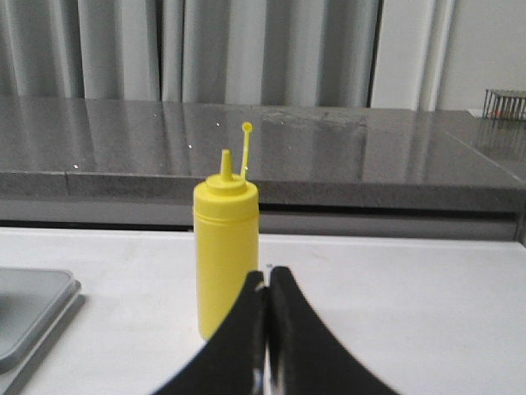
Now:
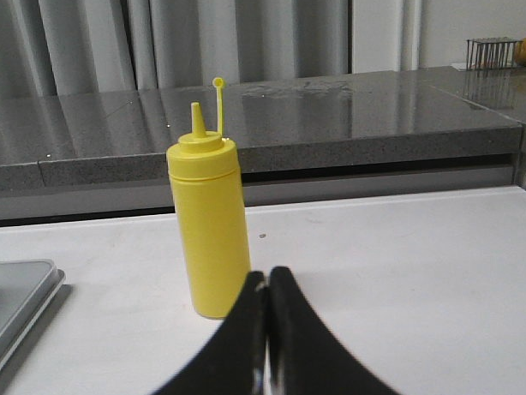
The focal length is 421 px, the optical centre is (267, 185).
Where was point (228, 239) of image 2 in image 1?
[240, 276]
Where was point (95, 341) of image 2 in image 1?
[105, 356]
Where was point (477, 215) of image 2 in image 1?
[477, 270]
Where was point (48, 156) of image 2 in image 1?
[75, 167]
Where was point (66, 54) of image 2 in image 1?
[97, 60]
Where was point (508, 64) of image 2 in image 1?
[524, 116]
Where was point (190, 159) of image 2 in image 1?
[215, 202]
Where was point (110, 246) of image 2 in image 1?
[124, 260]
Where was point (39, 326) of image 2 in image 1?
[54, 334]
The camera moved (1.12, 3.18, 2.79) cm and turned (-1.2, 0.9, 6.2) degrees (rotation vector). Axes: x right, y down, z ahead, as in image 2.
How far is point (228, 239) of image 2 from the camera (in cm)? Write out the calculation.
In image 1: (240, 276)
Lens distortion: small
Corrected for the turn = (240, 276) rotated by (1.2, -0.9, -6.2) degrees = (243, 270)
Disparity in y = 270 - 239 = 31 px
Pixels from centre = 270 - 185 = 85 px
Depth = (focal length * move down - pixels from centre * move ahead) / disparity = (421 * 3.18 - 85 * 2.79) / 31 = (1338.78 - 237.15) / 31 = 1101.63 / 31 = 35.5 cm
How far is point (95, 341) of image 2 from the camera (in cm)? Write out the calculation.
In image 1: (105, 356)
Lens distortion: small
Corrected for the turn = (105, 356) rotated by (1.2, -0.9, -6.2) degrees = (118, 364)
Disparity in x = 118 - 95 = 23 px
Pixels from centre = 118 - 267 = -149 px
Depth = (focal length * move right - pixels from centre * move ahead) / disparity = (421 * 1.12 - (-149) * 2.79) / 23 = (471.52 - (-415.71)) / 23 = 887.23 / 23 = 38.6 cm
